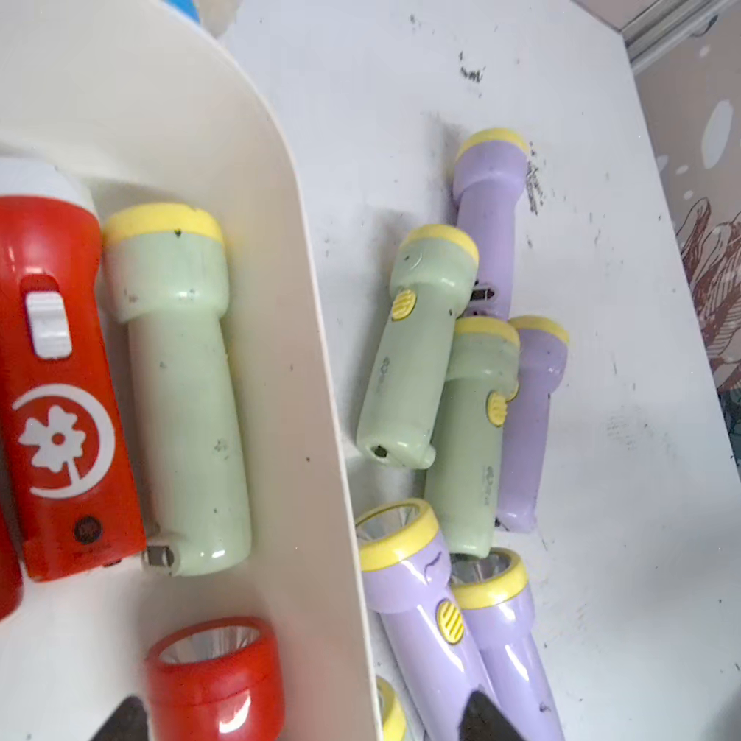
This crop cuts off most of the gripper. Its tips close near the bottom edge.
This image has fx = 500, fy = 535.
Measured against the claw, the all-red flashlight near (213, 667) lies left.
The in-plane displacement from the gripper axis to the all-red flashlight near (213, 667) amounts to 1.1 inches to the left and 1.7 inches down.
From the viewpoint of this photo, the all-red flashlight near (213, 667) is 6.0 inches away.
